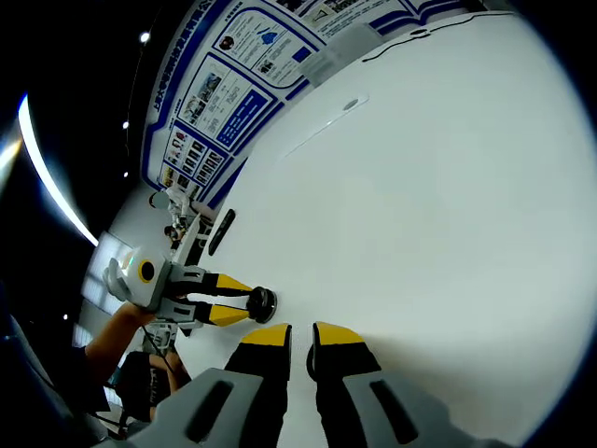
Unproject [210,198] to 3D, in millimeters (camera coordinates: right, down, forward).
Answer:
(-1768, -632, 3473)

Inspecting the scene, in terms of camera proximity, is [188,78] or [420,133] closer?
[420,133]

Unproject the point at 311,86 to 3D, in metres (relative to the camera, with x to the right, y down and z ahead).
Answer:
(0.089, -1.486, 1.631)

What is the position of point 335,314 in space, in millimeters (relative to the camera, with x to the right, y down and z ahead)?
(27, 69, 152)

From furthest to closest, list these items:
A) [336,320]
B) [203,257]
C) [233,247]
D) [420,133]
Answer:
[203,257]
[233,247]
[420,133]
[336,320]

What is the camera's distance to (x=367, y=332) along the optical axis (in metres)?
0.123

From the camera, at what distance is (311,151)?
374 millimetres

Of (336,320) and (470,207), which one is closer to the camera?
(470,207)

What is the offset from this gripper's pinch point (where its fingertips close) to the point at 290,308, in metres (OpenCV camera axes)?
(-0.016, 0.019, 0.070)

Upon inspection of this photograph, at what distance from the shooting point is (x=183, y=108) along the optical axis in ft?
6.200

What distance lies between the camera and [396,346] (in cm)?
10.1

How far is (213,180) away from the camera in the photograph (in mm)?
3045

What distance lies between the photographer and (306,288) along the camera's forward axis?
19.4cm

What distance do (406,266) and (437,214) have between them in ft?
0.154

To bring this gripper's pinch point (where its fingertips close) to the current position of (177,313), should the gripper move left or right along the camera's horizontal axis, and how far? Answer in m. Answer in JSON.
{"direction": "left", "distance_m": 0.157}

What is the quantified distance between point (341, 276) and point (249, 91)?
2.302 metres

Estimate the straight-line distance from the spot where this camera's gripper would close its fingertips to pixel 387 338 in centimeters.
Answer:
5.6

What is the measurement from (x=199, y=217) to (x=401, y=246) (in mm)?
2189

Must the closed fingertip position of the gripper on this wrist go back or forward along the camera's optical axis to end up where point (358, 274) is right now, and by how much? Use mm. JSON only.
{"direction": "forward", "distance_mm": 30}

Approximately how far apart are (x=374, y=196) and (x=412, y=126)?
0.358ft

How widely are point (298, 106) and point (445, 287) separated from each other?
3.126 ft

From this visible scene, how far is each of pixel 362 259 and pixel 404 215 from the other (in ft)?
0.169

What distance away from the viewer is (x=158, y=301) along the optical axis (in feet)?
0.617

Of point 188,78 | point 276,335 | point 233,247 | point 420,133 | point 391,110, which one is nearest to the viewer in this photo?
point 276,335

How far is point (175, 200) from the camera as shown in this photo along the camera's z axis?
1.997 m

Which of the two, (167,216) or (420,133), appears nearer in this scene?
(420,133)

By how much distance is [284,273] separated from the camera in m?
0.235
